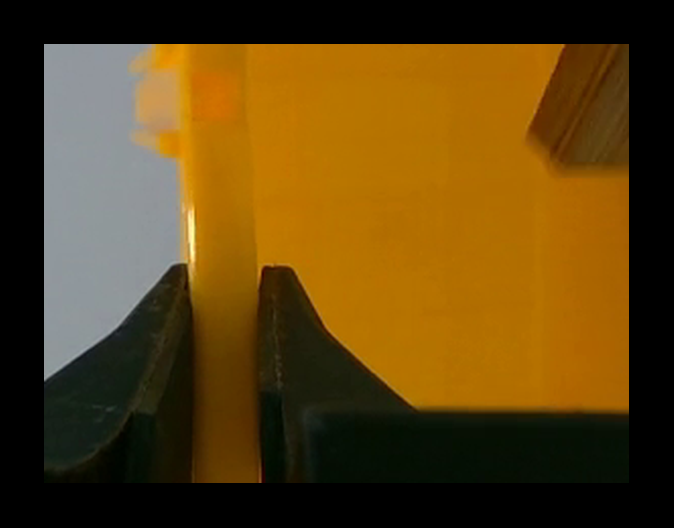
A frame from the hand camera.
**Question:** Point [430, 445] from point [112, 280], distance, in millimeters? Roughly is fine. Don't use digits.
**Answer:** five hundred thirty-nine millimetres

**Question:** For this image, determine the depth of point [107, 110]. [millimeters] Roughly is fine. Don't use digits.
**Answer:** five hundred twenty-four millimetres

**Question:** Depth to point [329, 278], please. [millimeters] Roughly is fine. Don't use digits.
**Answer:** two hundred fourteen millimetres

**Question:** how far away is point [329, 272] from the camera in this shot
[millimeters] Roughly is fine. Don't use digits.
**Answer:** two hundred fourteen millimetres

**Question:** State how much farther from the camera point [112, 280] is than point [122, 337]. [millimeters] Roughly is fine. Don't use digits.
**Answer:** four hundred fifty millimetres

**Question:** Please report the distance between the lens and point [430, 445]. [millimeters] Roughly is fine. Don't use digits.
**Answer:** thirty-nine millimetres

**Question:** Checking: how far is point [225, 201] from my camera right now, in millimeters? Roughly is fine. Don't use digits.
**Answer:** one hundred twenty millimetres

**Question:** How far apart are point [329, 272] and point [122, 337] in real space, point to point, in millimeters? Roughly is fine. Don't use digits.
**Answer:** one hundred fifteen millimetres

